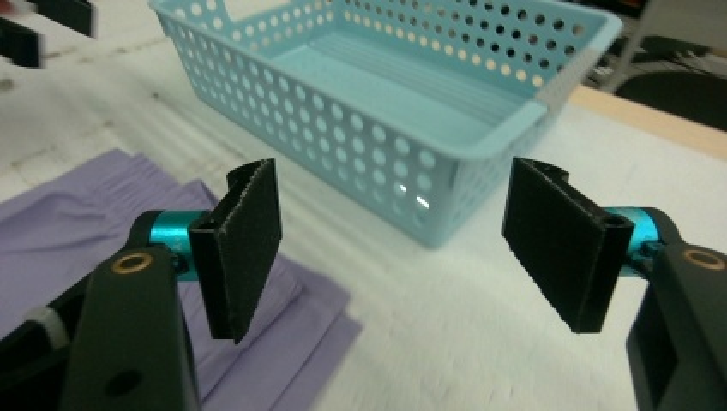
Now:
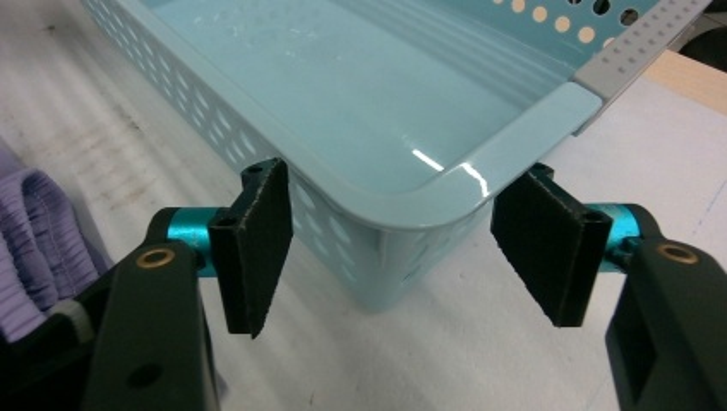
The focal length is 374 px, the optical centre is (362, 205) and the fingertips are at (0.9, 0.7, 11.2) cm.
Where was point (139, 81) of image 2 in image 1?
[233, 127]
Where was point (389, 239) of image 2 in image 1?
[460, 171]
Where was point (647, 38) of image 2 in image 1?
[569, 76]
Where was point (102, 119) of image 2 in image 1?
[215, 152]
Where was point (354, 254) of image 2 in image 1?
[430, 196]
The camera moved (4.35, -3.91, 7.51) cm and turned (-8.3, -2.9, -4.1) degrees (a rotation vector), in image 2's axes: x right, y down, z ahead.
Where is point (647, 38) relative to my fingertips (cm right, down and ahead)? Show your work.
Same point in image 1: (569, 76)
Lens distortion: small
Corrected for the turn = (569, 76) rotated by (8.3, 2.9, 4.1) degrees = (620, 24)
Disparity in x = 620 - 647 = -27 px
Pixels from centre = 620 - 362 = 258 px
Depth = (focal length * move right - pixels from centre * move ahead) / disparity = (374 * 4.35 - 258 * 7.51) / (-27) = (1626.9 - 1937.58) / (-27) = -310.68 / (-27) = 11.5 cm
Right of the camera = (x - centre x) * depth / focal length = (647 - 362) * 11.5 / 374 = 8.8 cm
Down from the camera = (y - centre y) * depth / focal length = (38 - 205) * 11.5 / 374 = -5.1 cm
Offset = (right, down, depth) - fingertips = (8.8, -5.1, 11.5) - (0.9, 0.7, 11.2) = (7.9, -5.8, 0.3) cm
Between the fingers? no
